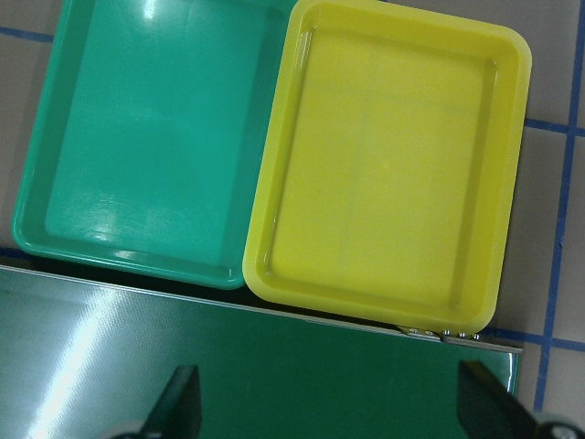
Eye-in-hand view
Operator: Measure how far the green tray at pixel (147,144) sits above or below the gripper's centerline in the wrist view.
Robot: 105 millimetres up
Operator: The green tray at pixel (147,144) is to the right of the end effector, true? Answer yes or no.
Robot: no
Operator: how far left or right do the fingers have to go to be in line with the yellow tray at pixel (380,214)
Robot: 81 millimetres right
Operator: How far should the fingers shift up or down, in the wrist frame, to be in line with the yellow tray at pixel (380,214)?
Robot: 30 millimetres up
